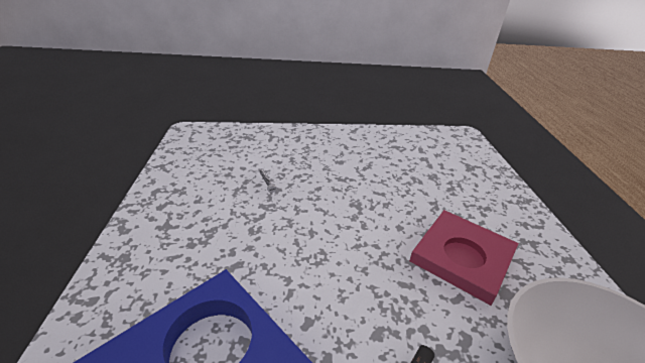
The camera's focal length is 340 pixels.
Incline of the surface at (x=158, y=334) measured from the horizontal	0°
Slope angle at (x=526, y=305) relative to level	54°
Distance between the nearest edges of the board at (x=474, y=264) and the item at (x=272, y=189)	14.8 cm
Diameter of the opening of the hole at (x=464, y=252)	3.3 cm
